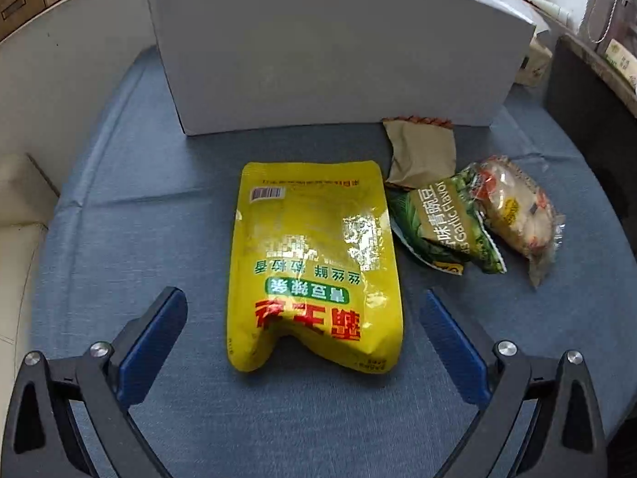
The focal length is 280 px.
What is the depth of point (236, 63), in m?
0.16
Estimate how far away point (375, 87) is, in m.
0.19
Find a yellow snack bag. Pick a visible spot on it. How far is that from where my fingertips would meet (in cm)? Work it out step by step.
Where the fingertips would meet: pixel (304, 280), depth: about 13.1 cm
Yellow snack bag: pixel (313, 263), depth: about 12.9 cm
Forward = object depth - fingertip depth = 12.9 - 13.1 = -0.2 cm
Right of the fingertips: about 0.4 cm
Down from the fingertips: about -0.9 cm
Distance = sqrt(forward^2 + right^2 + down^2) = sqrt((-0.2)^2 + 0.4^2 + (-0.9)^2) = 1.0 cm
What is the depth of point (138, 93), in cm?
24.5
